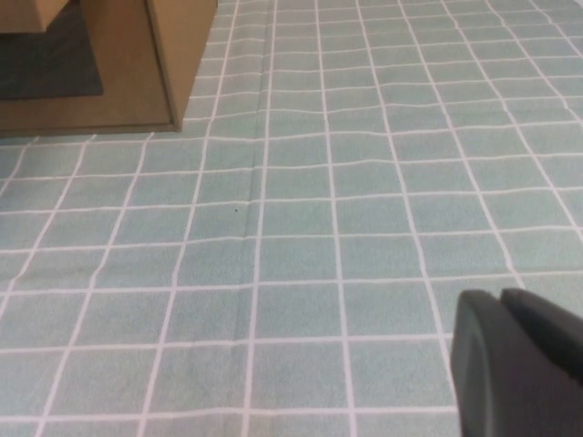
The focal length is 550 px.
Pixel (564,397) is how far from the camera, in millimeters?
Around 67 millimeters.
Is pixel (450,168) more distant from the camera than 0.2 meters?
yes
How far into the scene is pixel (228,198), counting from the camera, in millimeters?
I'd estimate 377 millimeters.
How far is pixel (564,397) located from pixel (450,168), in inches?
Roughly 13.2 inches.
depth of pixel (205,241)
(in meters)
Roughly 0.345 meters from the viewpoint.
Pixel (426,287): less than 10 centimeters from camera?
no
